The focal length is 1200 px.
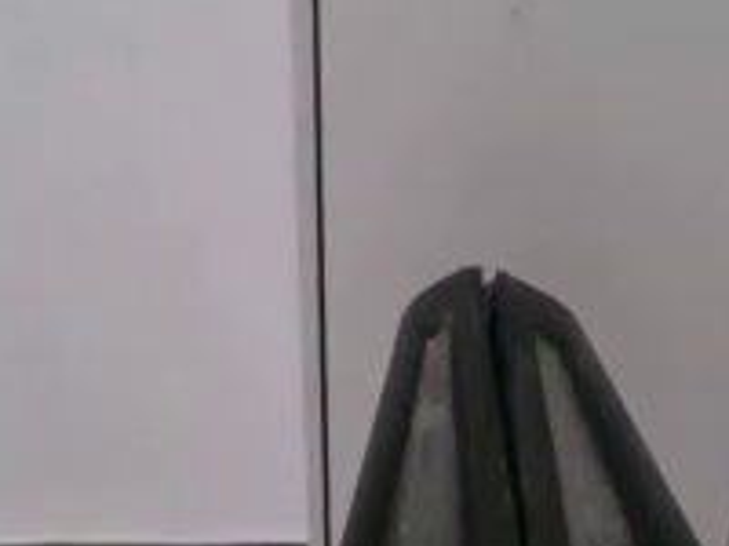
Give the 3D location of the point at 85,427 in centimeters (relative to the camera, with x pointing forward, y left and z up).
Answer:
(90.0, 21.0, -11.7)

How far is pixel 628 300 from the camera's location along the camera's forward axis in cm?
53.1

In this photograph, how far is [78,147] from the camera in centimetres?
75.9

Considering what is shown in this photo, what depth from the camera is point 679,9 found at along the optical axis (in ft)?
1.483

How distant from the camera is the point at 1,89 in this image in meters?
0.737

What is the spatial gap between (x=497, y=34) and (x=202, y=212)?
0.372 meters

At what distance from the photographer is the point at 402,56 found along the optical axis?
1.497ft

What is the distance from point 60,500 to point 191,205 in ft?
0.996

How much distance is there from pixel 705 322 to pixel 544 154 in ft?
0.401

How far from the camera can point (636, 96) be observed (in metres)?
0.472

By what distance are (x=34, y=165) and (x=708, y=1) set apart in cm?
46.3

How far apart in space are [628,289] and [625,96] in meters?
0.096

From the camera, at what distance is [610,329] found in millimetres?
539

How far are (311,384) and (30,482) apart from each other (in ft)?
1.539

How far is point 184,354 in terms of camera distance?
0.858 m

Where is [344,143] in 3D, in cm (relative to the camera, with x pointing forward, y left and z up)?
(47.5, 0.8, 5.0)

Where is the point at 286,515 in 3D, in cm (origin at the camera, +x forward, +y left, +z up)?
(95.4, 6.3, -19.5)

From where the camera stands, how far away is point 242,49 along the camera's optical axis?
723 mm
